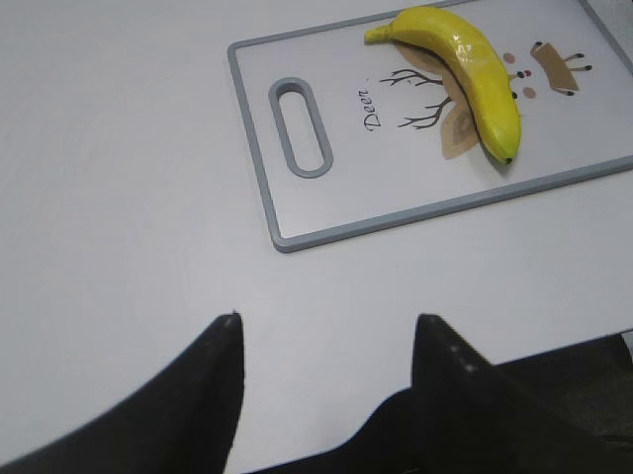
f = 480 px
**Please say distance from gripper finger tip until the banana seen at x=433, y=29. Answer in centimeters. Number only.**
39.1

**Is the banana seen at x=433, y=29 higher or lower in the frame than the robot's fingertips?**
higher

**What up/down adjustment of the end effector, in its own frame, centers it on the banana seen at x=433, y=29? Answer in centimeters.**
up: 8.2

